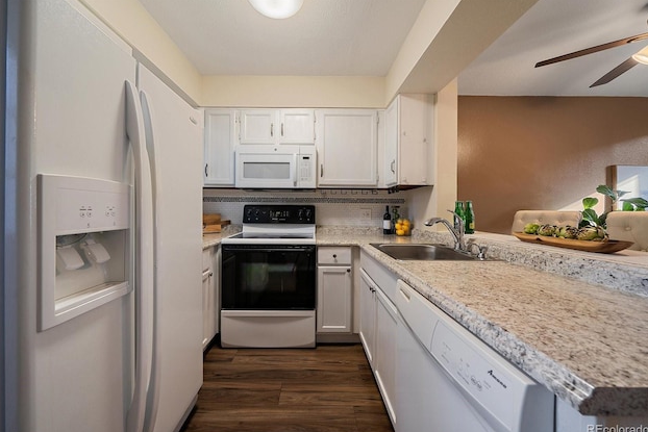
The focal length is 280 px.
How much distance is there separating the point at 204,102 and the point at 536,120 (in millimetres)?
3785

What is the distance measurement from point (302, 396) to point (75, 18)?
1935 millimetres

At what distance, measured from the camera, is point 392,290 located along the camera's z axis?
1373 mm

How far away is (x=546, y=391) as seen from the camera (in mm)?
435

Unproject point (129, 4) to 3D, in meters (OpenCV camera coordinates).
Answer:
(-1.16, -1.26, 1.67)

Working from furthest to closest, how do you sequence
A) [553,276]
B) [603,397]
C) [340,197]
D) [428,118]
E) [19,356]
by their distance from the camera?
[340,197] → [428,118] → [553,276] → [19,356] → [603,397]

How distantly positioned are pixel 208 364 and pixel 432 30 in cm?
259

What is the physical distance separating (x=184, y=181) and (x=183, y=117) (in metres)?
0.29

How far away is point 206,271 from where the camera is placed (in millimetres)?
2066

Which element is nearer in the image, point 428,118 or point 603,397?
point 603,397

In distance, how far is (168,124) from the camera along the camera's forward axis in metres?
1.11

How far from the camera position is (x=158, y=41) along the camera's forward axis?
6.50 ft

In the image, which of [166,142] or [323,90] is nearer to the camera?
[166,142]

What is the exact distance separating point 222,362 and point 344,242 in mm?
1283

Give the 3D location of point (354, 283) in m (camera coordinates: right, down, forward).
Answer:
(0.25, 0.56, 2.33)

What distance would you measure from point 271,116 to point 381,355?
2196 mm

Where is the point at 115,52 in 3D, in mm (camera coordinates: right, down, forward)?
(-596, -466, 796)

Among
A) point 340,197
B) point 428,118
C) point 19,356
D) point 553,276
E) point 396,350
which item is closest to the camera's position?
point 19,356

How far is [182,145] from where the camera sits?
1.24m

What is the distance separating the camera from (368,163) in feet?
8.80

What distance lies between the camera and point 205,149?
103 inches

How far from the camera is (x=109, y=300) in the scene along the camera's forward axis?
75 cm

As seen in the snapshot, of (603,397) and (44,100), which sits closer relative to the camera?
(603,397)
